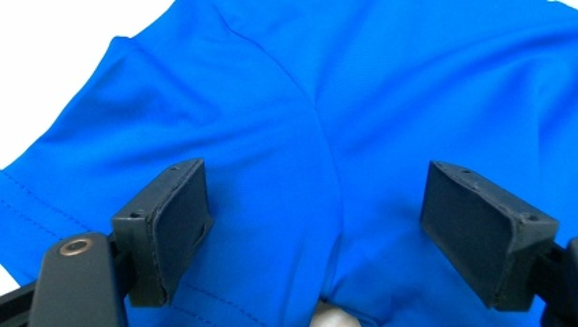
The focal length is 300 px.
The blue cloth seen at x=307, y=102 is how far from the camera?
0.138 m
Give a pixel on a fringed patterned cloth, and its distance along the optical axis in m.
fringed patterned cloth not visible
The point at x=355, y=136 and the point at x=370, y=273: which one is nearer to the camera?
the point at x=370, y=273
